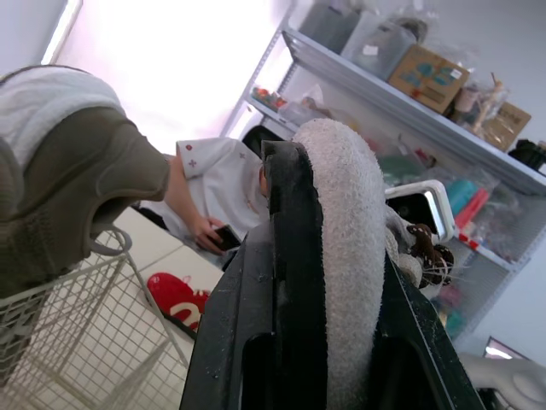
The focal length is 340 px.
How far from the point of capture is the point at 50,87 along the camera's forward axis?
0.200 metres

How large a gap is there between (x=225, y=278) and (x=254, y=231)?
16mm

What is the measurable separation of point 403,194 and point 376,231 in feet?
0.630

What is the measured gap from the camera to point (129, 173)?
0.213m

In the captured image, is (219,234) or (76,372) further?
(219,234)

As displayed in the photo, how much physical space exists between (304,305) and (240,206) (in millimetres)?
1089

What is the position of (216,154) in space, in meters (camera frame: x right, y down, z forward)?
(-0.208, -0.173, 1.177)

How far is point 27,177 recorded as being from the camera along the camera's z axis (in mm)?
198

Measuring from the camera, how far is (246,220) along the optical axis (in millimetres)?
1138

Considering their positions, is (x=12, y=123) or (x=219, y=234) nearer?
(x=12, y=123)

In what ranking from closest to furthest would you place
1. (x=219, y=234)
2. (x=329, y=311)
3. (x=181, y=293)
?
(x=329, y=311)
(x=181, y=293)
(x=219, y=234)

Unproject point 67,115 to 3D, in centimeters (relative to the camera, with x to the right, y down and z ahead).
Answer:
(-12.6, -5.3, 20.1)

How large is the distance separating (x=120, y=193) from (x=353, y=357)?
0.199 meters

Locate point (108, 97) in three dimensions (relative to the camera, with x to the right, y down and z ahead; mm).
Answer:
(-112, -71, 224)

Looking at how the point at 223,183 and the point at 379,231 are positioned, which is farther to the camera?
the point at 223,183

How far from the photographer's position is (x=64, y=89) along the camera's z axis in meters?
0.204

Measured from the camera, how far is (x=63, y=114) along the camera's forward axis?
200 mm

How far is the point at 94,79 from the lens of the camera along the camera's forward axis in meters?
0.221

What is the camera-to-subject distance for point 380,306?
61 mm

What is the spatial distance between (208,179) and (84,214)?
3.104ft

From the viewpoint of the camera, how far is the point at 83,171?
0.656 ft

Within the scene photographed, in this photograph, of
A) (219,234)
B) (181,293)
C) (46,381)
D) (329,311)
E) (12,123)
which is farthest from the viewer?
(219,234)

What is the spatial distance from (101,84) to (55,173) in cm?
6.9
